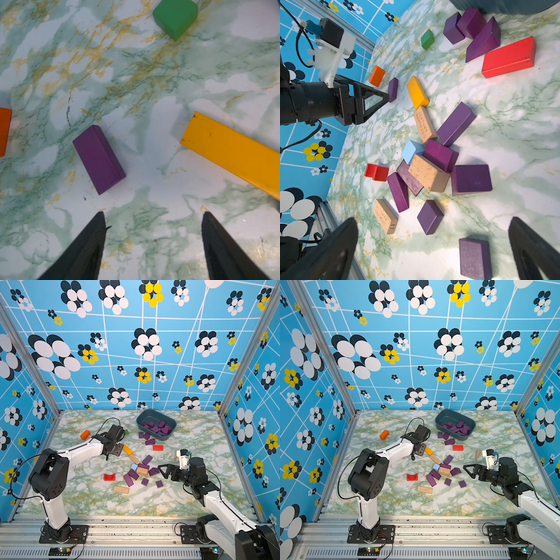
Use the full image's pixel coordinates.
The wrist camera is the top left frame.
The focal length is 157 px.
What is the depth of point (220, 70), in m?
0.144
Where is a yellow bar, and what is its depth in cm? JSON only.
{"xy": [245, 157], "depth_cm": 12.2}
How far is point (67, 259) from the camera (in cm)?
6.1
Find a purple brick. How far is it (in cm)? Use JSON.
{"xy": [99, 159], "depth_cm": 15.5}
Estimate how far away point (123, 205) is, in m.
0.163
